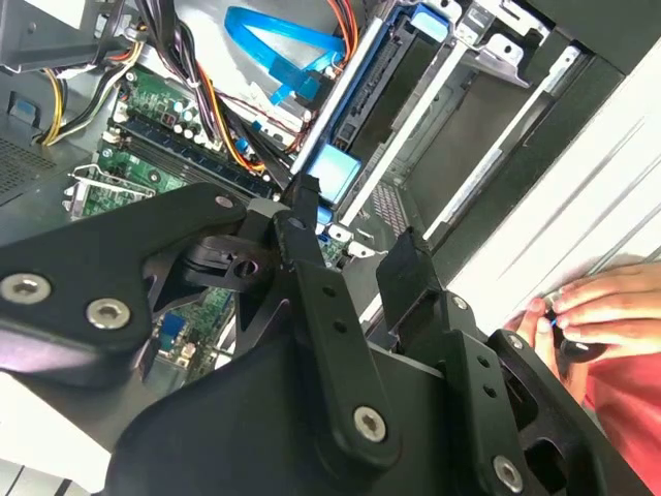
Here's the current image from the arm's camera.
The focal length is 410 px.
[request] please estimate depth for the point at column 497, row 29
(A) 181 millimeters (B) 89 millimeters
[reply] (A)
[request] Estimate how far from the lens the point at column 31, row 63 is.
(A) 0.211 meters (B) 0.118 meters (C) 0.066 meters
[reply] (A)
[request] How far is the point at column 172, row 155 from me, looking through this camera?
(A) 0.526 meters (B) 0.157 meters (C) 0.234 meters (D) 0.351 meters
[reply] (D)
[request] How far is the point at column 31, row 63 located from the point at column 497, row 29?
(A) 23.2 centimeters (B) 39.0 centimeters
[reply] (A)
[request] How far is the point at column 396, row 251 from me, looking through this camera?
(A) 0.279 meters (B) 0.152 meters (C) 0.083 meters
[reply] (B)
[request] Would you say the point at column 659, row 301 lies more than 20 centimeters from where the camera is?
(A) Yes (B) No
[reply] (A)
